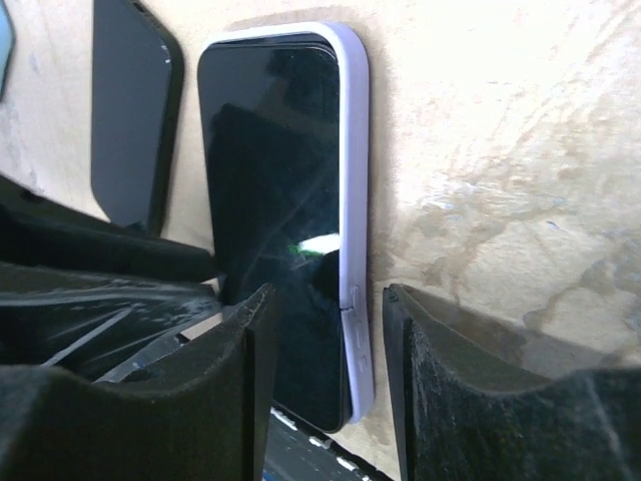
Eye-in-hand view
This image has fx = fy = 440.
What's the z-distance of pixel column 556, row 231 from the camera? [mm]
Close to 105 mm.
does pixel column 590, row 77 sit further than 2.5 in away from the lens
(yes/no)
yes
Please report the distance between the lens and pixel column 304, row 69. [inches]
5.2 in or so.
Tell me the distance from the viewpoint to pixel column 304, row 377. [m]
Around 0.180 m.
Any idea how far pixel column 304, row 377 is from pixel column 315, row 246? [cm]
Around 6.2 cm.
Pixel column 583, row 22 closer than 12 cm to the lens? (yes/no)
yes
